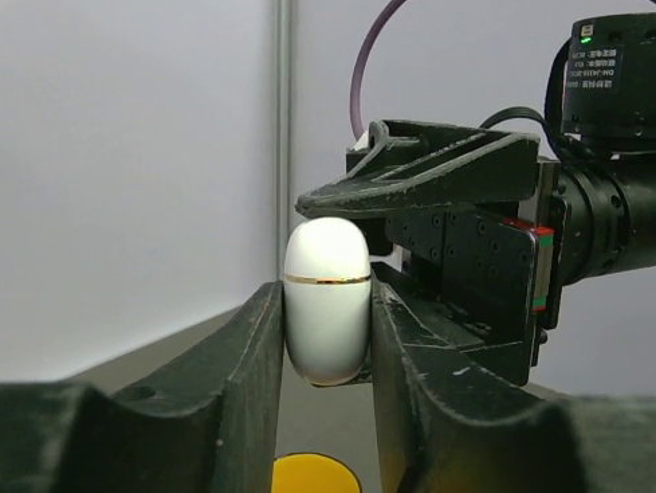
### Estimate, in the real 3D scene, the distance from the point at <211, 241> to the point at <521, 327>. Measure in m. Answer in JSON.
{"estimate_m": 0.773}

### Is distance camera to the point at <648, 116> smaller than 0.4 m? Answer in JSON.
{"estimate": true}

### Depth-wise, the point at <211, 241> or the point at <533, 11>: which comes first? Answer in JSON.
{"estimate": "point at <533, 11>"}

